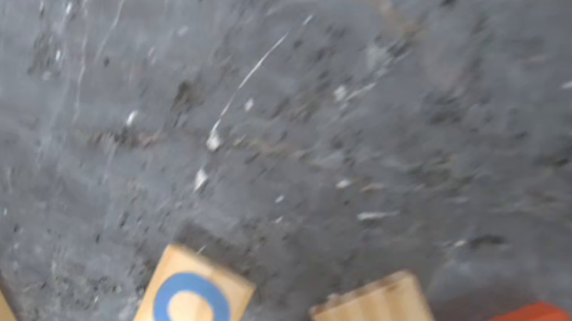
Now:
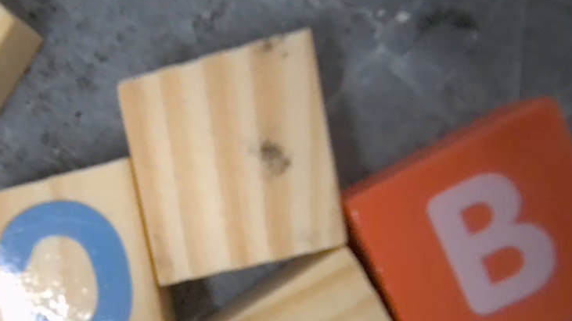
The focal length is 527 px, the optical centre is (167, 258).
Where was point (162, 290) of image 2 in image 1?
out of view
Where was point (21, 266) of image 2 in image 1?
out of view
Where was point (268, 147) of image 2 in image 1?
out of view
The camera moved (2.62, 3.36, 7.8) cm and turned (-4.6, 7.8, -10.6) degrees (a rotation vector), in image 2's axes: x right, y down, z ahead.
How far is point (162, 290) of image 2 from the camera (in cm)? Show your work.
In image 1: out of view, so can't triangulate
Depth by eye ≈ 8.4 cm
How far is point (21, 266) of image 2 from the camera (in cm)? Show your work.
In image 1: out of view, so can't triangulate
Depth by eye ≈ 8.5 cm
